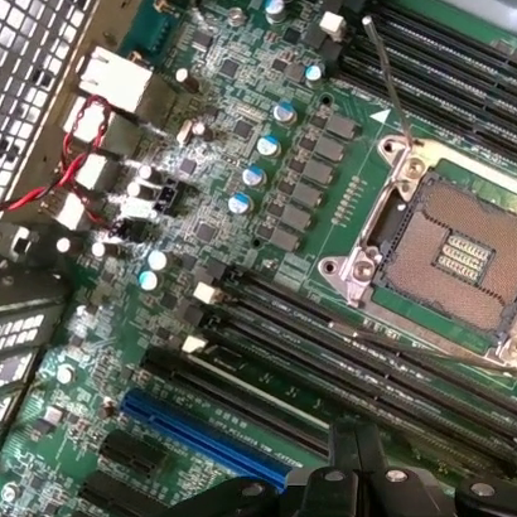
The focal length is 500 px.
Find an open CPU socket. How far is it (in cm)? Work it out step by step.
Location: (463, 254)
Edges: (426, 342), (508, 176)
Size in the image = sqrt((508 - 426)^2 + (342 - 176)^2) = 185 px
Real size: about 7.6 cm
Depth = focal length * real size / size in the image = 500 * 7.6 / 185 = 20.5 cm
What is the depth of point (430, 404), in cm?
20.3
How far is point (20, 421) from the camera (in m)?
0.218
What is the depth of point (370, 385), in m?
0.207
